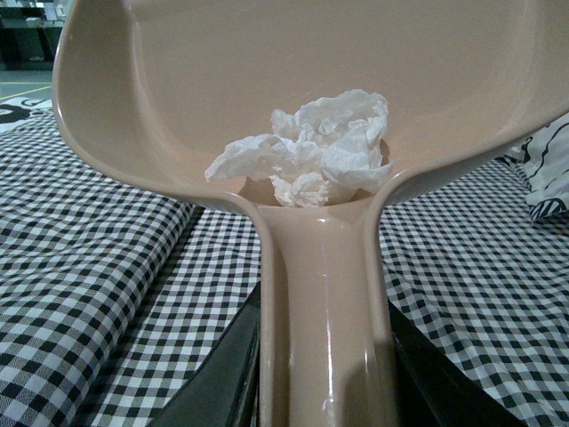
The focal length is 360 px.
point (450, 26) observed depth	6.6 inches.
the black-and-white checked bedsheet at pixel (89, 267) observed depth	15.6 inches.
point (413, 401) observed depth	2.6 inches.
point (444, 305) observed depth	17.5 inches.
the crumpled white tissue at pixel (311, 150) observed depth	5.1 inches.
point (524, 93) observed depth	5.9 inches.
